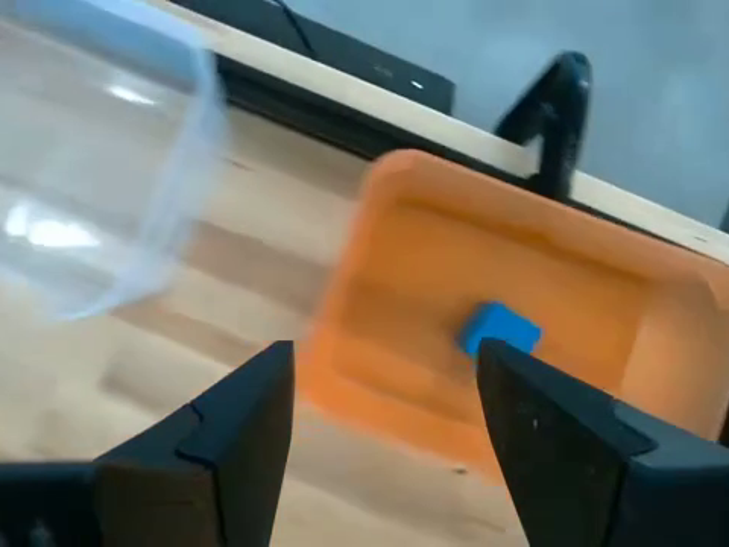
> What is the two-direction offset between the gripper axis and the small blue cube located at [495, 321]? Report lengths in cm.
6.9 centimeters right / 5.8 centimeters down.
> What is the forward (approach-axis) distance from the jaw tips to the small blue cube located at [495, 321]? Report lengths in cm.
13.9 centimeters.
